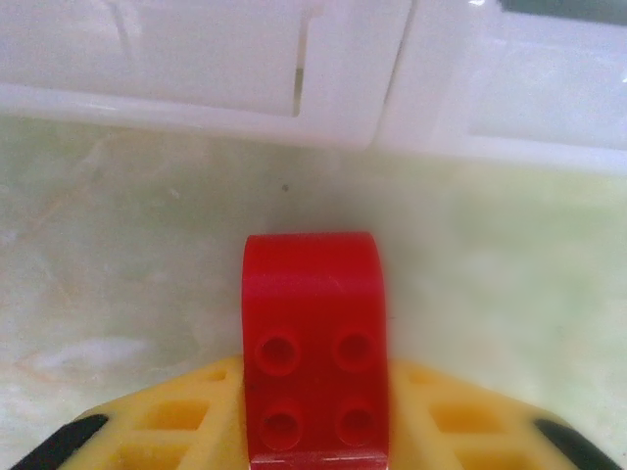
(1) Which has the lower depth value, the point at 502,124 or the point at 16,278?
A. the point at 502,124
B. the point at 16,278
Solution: A. the point at 502,124
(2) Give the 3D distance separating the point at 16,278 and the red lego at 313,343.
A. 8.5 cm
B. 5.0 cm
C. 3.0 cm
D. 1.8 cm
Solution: A. 8.5 cm
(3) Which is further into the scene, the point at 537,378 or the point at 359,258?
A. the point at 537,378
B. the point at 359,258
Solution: A. the point at 537,378
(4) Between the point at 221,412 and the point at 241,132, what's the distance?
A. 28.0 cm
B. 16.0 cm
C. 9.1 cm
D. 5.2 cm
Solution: D. 5.2 cm
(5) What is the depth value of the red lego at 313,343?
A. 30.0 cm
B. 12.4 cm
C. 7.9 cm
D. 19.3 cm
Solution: C. 7.9 cm
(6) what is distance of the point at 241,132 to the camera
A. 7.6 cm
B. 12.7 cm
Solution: A. 7.6 cm
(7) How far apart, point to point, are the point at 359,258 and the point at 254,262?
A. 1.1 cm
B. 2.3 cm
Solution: B. 2.3 cm
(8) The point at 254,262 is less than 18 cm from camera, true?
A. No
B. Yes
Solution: B. Yes
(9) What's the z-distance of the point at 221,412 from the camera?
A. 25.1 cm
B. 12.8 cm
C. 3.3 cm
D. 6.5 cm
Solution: D. 6.5 cm
